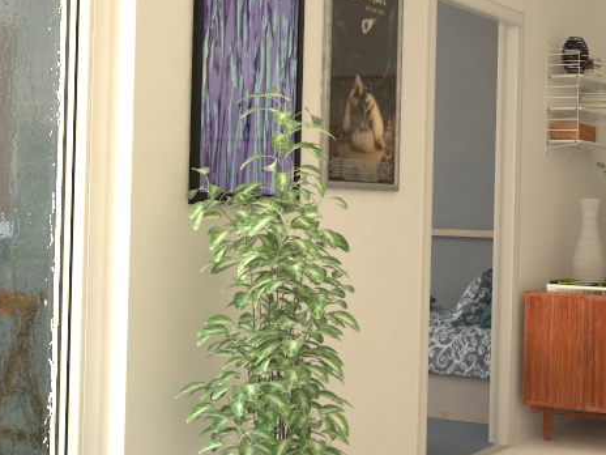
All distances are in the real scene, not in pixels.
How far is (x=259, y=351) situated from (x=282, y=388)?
13 centimetres

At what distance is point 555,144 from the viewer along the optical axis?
5.75 meters

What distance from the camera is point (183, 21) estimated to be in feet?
11.0

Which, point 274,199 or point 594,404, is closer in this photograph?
point 274,199

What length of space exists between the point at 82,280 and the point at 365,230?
1.33 m

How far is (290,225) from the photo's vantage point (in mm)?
3070

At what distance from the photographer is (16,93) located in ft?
9.87

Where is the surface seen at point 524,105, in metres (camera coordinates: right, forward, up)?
(1.05, 5.41, 0.58)

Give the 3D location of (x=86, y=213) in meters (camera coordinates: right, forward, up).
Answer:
(-0.58, 3.19, 0.04)

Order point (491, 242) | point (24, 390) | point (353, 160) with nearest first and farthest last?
point (24, 390) → point (353, 160) → point (491, 242)

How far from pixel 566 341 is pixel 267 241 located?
2.50 m

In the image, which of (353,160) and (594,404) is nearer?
(353,160)

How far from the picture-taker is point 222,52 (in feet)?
11.4

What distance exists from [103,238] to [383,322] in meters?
1.44

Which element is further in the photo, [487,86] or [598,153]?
[487,86]

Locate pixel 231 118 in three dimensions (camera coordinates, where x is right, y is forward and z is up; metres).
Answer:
(-0.21, 3.52, 0.33)

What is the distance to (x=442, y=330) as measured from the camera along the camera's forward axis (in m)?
6.11

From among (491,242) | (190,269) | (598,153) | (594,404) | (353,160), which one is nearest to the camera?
(190,269)

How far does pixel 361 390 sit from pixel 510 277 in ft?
4.52

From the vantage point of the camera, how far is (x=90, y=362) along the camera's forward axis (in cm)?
321

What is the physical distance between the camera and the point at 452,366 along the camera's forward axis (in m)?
6.00

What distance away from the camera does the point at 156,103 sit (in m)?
3.27

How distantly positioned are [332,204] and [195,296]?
781 mm
